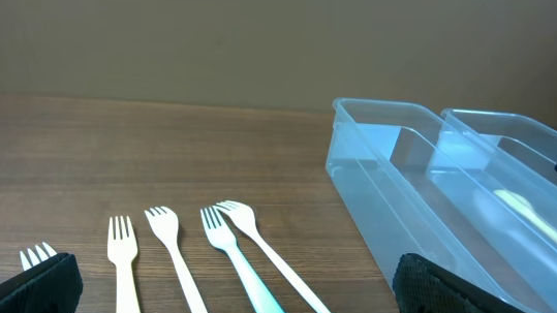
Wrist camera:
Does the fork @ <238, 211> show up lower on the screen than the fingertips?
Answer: no
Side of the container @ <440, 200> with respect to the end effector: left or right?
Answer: right
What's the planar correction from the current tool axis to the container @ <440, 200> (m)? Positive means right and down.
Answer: 0.262, 0.177
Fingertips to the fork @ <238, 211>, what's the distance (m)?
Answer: 0.272
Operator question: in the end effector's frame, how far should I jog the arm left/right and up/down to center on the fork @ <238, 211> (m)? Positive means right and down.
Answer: -0.003, 0.146
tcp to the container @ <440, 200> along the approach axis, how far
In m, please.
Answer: 0.294
